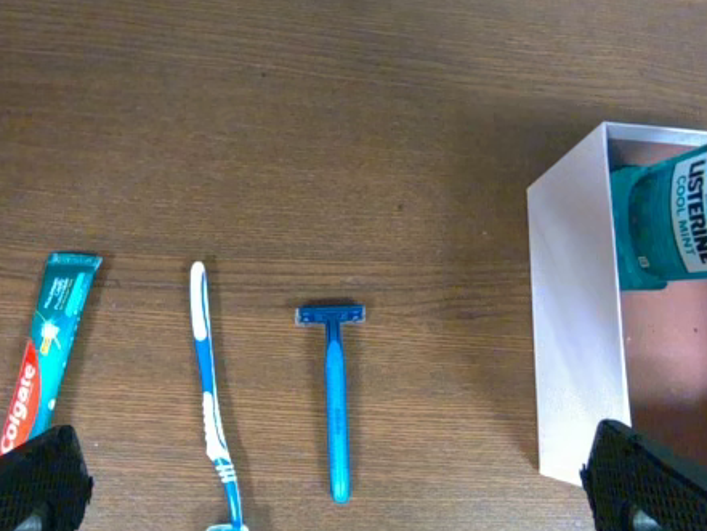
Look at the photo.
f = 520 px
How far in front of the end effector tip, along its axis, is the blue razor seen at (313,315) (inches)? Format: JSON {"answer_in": 8.1}
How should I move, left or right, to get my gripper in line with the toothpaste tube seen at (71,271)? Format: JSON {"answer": "left"}
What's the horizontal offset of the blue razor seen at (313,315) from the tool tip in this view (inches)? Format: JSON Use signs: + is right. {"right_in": -0.7}
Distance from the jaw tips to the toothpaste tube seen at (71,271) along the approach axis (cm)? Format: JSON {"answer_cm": 20.8}
